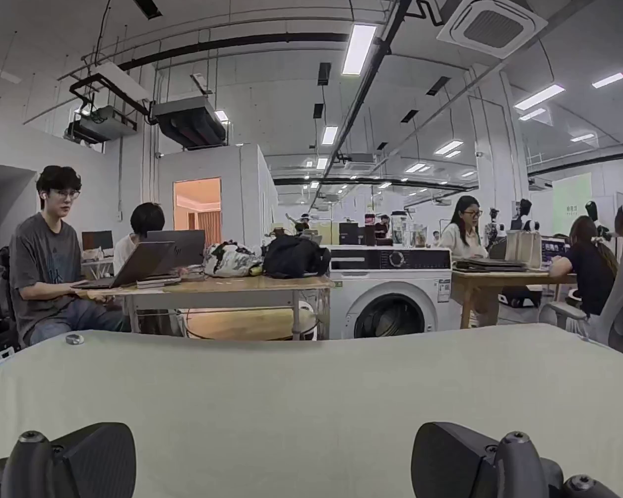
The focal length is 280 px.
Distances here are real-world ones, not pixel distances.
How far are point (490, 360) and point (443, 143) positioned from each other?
25.585 feet

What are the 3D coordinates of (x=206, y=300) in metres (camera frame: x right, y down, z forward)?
(-0.403, 0.193, 1.023)

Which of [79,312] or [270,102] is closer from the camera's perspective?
[79,312]

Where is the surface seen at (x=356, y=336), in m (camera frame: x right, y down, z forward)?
(0.210, 0.386, 1.217)

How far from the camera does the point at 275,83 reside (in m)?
6.471

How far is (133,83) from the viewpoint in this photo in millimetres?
3179

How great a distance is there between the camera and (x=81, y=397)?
38.3 centimetres

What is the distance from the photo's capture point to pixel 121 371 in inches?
20.95

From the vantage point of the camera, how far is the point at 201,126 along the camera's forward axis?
4.783m

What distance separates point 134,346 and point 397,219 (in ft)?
4.189

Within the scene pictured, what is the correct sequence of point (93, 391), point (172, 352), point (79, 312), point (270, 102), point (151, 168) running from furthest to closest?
point (270, 102)
point (151, 168)
point (79, 312)
point (172, 352)
point (93, 391)

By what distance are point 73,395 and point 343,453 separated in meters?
0.541

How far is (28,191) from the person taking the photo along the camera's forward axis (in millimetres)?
2852

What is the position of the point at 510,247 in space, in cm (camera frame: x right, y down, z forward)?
(117.9, -5.2, 143.1)

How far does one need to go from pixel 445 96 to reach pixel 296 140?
4.339 m

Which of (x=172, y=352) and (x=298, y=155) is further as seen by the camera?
(x=298, y=155)

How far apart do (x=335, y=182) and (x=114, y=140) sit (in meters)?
5.580

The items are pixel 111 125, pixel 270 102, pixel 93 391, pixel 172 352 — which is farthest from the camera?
pixel 270 102

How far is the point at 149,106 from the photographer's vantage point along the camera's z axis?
4.631 m

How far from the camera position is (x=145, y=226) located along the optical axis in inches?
58.06

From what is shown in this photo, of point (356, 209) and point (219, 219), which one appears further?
point (356, 209)

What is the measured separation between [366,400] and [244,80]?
7181 mm

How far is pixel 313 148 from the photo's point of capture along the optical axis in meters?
7.691
